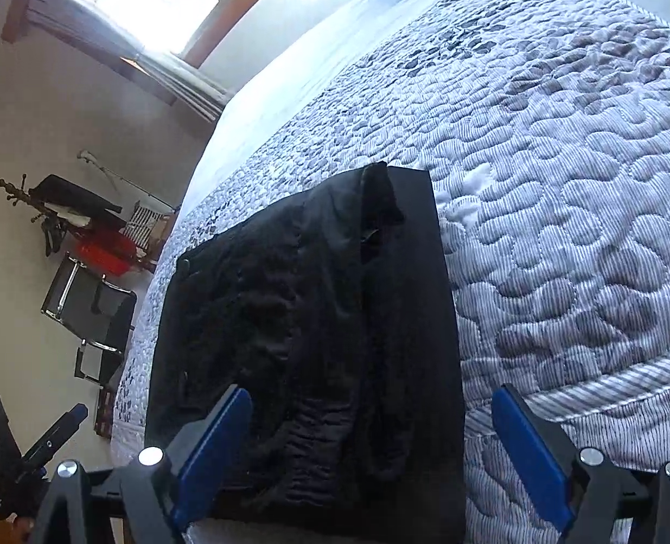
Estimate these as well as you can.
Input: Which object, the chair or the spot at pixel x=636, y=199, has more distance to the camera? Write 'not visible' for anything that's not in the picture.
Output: the chair
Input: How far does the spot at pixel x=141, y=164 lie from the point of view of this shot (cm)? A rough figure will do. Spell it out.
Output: two hundred thirty-four centimetres
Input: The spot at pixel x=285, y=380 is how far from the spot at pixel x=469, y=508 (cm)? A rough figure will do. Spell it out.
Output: eleven centimetres
